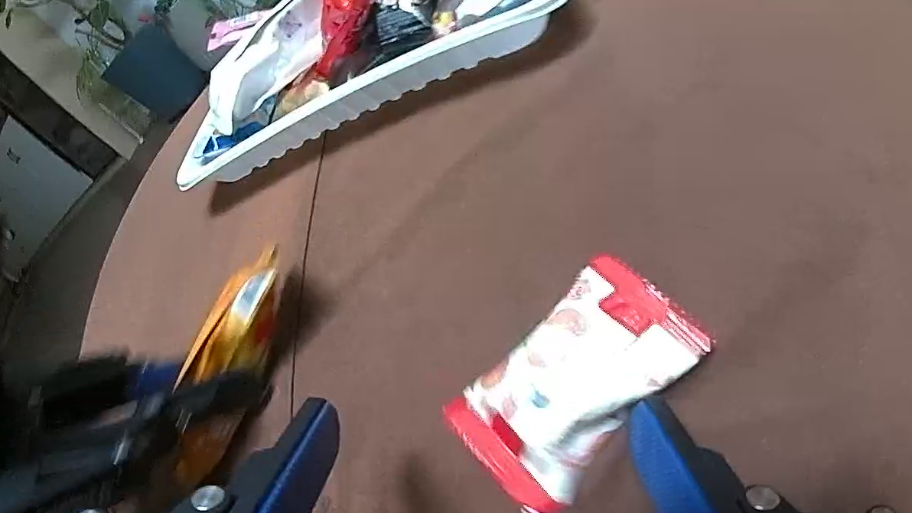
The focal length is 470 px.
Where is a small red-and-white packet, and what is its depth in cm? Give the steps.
Pixel: (613, 341)
Endpoints: (491, 471), (666, 297)
Size in pixels = sqrt((666 - 491)^2 + (471 - 297)^2) = 247 px
True size: about 7.7 cm
Distance = focal length * true size / size in pixels = 470 * 7.7 / 247 = 14.7 cm
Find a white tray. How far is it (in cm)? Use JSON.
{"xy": [494, 37], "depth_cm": 21.4}
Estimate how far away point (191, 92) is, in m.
2.030
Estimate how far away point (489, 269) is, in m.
0.179
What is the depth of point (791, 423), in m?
0.109
